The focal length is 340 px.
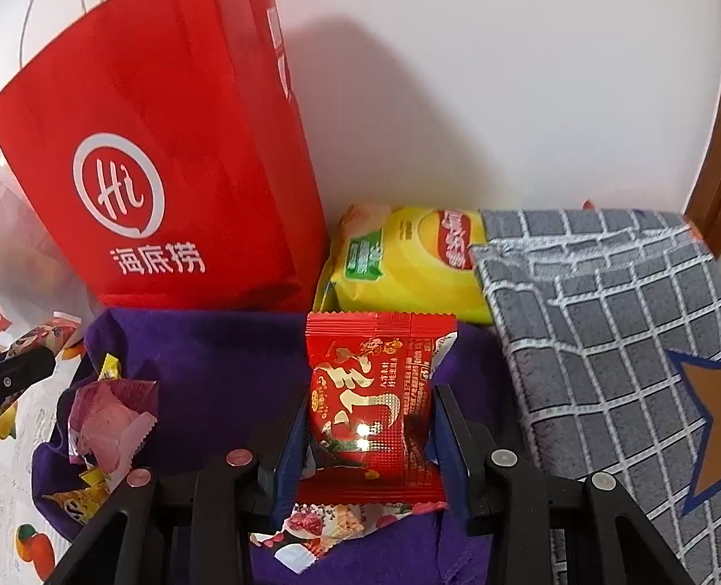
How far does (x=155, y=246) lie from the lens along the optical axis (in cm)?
21.2

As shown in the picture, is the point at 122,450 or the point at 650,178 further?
the point at 650,178

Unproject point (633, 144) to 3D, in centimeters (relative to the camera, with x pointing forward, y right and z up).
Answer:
(24.6, 27.9, 15.7)

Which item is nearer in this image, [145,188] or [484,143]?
[145,188]

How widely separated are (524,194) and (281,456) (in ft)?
1.068

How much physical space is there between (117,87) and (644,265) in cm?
38.3

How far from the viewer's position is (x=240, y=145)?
15.4 cm

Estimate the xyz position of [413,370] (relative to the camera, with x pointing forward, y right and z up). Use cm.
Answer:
(10.3, 1.6, -2.4)

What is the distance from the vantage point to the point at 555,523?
5.7 centimetres

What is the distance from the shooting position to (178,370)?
0.834 ft

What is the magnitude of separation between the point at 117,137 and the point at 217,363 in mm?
185

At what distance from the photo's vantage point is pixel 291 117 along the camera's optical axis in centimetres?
21.5

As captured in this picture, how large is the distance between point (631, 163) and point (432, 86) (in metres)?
0.230

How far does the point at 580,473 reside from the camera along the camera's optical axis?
13.2 cm

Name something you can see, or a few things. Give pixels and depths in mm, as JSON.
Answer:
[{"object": "grey checked cloth", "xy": [616, 350], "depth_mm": 198}, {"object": "yellow chip bag", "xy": [410, 261], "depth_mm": 255}, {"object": "red snack packet", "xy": [376, 406], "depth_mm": 97}, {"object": "pink wrapper", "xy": [114, 422], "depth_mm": 154}]

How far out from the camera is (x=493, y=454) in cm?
7.3

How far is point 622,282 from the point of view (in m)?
0.218

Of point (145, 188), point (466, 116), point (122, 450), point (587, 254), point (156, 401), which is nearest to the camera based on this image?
point (122, 450)
